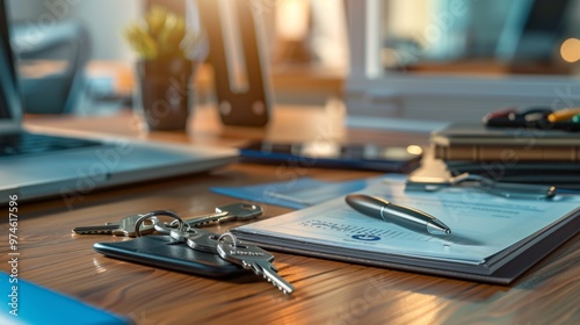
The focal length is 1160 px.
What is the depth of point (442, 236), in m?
0.72
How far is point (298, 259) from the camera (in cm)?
71.4
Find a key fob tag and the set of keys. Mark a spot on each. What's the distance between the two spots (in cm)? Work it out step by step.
Key fob tag: at (169, 257), depth ≈ 68.9 cm
Set of keys: at (201, 238), depth ≈ 70.5 cm
Gap in the image plane ≈ 2.0 cm
Depth gap = 70.5 − 68.9 = 1.6 cm
Total distance = √(gap in the image plane² + depth gap²) = √(2.0² + 1.6²) = 2.6 cm
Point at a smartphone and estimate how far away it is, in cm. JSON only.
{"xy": [335, 156], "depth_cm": 107.9}
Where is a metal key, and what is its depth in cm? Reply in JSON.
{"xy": [117, 228], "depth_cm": 77.0}
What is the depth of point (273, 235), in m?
0.73
